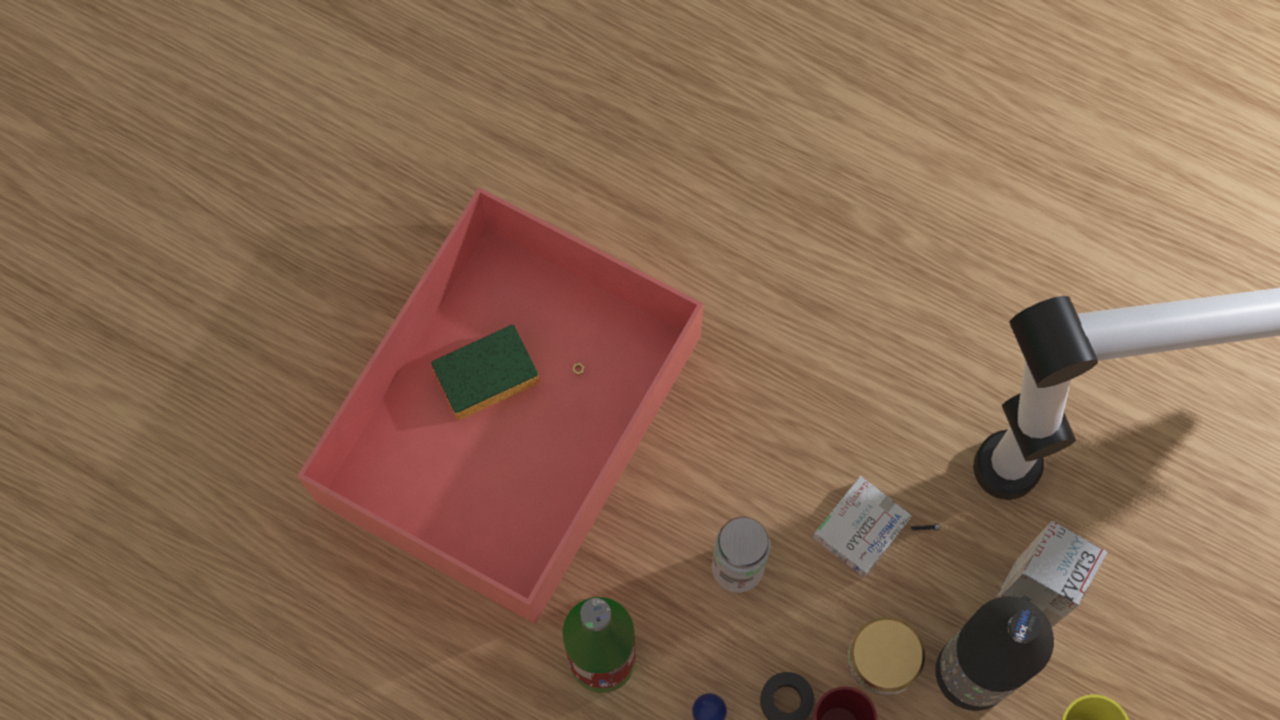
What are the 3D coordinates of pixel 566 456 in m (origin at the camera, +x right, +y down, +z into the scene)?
(-0.087, 0.114, 2.230)

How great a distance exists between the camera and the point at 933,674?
2.153m

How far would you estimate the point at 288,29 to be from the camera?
94.79 inches

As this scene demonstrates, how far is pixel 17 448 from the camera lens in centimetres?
223.9

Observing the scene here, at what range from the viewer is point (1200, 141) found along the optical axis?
2.355 meters

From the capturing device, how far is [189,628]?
2172 mm

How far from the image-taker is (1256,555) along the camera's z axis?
219.4 cm

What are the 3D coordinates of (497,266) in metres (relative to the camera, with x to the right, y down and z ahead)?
(-0.174, -0.114, 2.304)

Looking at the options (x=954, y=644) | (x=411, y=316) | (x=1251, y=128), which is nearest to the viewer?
(x=954, y=644)

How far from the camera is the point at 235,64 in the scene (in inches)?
94.20

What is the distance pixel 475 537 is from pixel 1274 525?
0.935 m

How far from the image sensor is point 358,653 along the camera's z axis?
2.163m

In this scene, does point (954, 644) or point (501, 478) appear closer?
point (954, 644)

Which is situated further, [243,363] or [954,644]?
[243,363]

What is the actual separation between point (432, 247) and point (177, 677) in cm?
59.4

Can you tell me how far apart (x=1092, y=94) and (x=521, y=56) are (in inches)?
28.49

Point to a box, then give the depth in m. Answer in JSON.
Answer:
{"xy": [1054, 572], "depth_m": 1.989}

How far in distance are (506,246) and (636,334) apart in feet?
0.644
